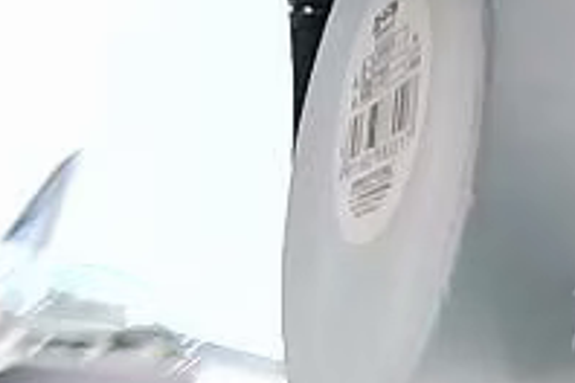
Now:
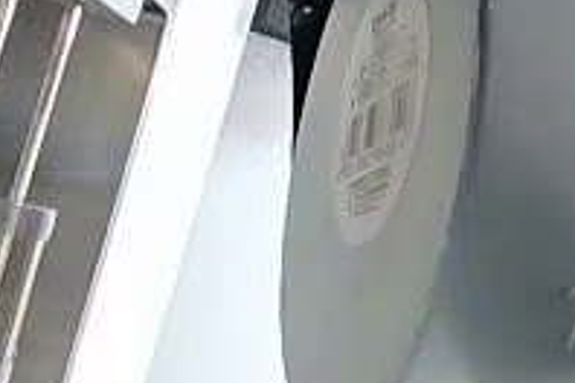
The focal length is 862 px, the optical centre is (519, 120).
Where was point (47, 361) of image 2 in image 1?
out of view
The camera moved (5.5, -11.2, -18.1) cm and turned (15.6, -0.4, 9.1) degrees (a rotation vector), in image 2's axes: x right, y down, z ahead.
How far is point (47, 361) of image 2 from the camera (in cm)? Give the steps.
In image 1: out of view, so can't triangulate
Estimated depth ≈ 57.9 cm
